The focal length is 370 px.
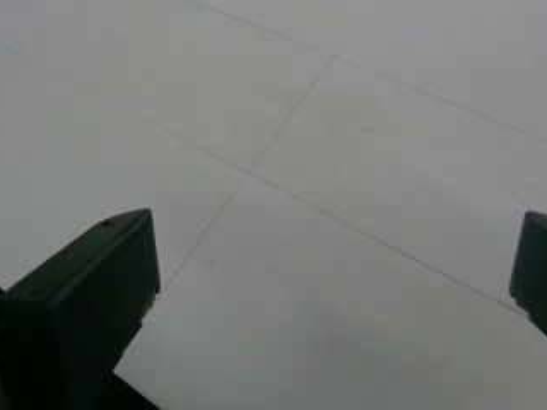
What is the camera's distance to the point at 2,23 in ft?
0.862

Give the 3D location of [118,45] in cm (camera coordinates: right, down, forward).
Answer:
(-9.9, -10.3, 24.4)

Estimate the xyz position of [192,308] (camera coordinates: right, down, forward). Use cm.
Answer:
(-3.6, 4.7, 17.1)

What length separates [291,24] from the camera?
0.238 meters

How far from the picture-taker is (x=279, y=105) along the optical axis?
21.3 cm

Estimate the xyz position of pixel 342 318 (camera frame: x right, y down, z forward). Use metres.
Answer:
(0.031, 0.050, 0.162)

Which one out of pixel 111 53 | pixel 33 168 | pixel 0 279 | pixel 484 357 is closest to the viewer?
pixel 484 357

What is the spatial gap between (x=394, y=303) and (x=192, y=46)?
0.193m

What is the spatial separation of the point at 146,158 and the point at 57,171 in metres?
0.049

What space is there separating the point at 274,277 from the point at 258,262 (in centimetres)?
1.1

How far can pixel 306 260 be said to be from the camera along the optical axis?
0.174m

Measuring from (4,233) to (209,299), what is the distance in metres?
0.114

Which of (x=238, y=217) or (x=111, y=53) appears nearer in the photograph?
(x=238, y=217)

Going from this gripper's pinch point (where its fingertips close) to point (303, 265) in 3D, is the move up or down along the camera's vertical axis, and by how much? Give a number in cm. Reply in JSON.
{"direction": "down", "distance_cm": 2.2}

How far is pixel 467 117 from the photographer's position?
0.646 feet

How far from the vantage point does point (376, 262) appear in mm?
170

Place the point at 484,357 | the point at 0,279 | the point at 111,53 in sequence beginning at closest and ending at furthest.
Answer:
the point at 484,357, the point at 0,279, the point at 111,53

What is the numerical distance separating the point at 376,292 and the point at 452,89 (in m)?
0.126

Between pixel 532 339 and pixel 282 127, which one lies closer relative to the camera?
pixel 532 339

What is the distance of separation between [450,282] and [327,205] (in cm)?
6.7

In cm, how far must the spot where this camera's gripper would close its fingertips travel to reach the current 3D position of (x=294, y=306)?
6.8

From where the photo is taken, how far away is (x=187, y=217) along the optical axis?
19.0 centimetres

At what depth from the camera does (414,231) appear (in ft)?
0.572

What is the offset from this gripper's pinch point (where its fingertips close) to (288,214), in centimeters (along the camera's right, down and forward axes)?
(-0.9, -0.2, 7.3)

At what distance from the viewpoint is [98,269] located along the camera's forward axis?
0.069 meters

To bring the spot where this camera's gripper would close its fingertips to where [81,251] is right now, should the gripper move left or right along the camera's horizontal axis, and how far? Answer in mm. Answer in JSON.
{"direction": "left", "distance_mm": 53}

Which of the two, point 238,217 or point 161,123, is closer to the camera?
point 238,217
